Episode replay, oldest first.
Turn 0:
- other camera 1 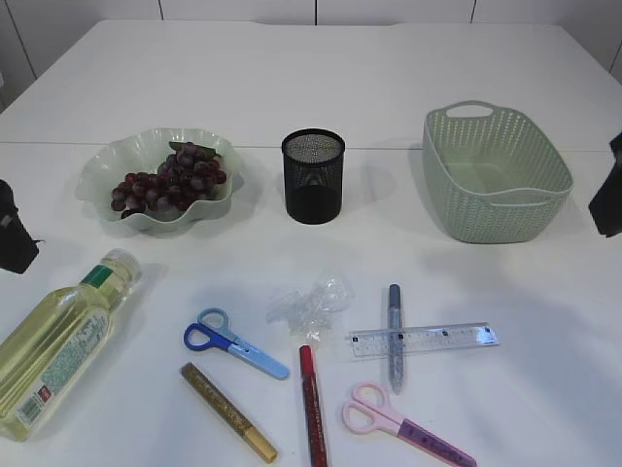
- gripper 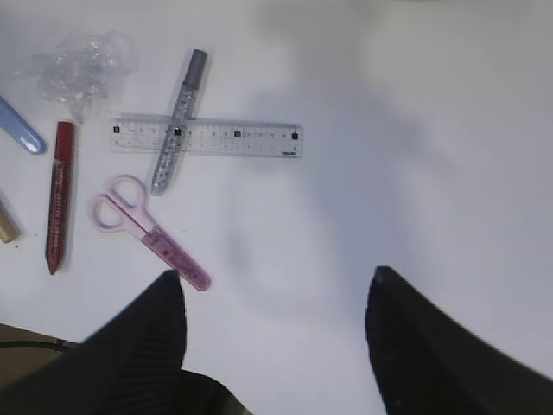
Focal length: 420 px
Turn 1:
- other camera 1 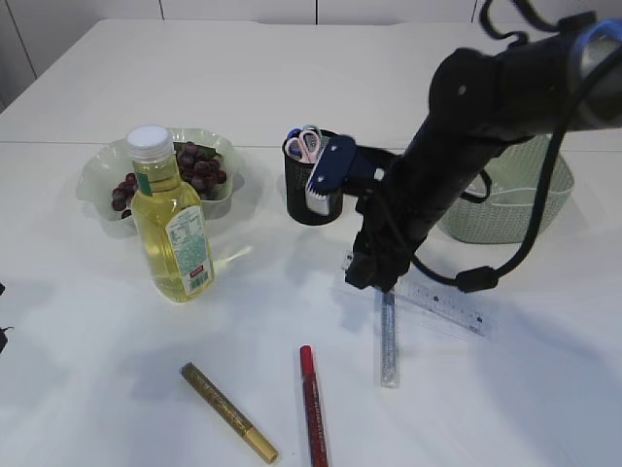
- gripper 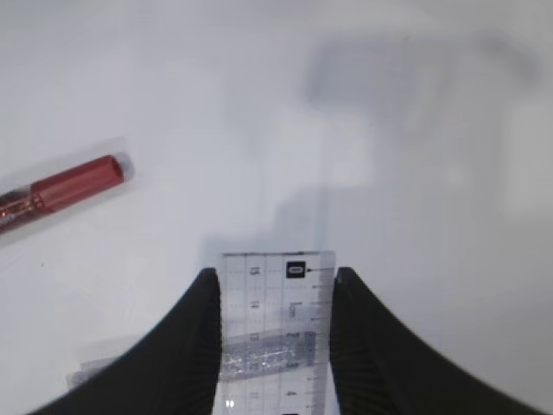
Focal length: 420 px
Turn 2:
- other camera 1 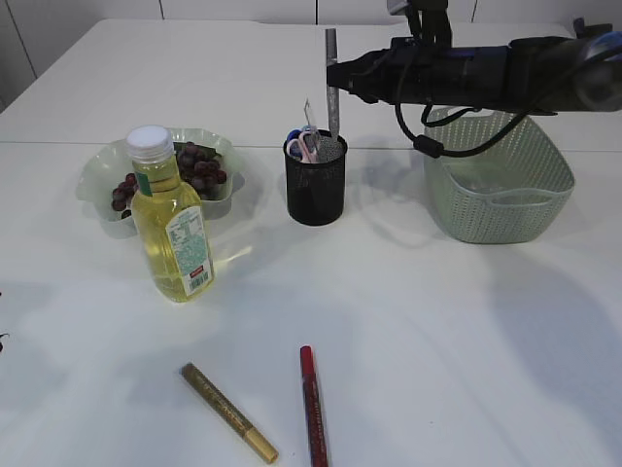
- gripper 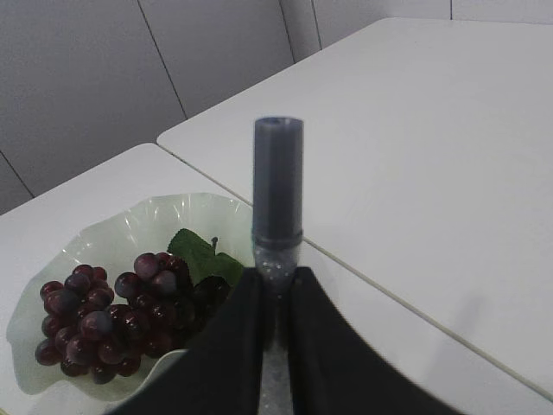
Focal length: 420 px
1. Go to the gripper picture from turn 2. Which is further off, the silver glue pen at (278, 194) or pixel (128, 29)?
pixel (128, 29)
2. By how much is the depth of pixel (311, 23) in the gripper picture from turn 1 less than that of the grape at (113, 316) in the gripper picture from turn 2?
10 cm
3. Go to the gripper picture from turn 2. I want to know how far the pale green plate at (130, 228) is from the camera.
~45 cm
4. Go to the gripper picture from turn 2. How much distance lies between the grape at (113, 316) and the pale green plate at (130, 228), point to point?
~17 cm
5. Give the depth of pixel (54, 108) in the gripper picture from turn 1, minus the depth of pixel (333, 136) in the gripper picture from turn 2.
-40 cm
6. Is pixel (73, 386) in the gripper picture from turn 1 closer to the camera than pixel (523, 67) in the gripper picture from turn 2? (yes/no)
yes
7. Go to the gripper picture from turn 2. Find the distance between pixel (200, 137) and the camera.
~70 cm
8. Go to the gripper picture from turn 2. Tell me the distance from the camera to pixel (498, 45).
~68 cm
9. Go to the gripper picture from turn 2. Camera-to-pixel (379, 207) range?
~44 cm
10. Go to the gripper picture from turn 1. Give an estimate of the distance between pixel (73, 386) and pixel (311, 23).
~19 cm
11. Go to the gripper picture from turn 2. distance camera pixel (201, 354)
~8 cm
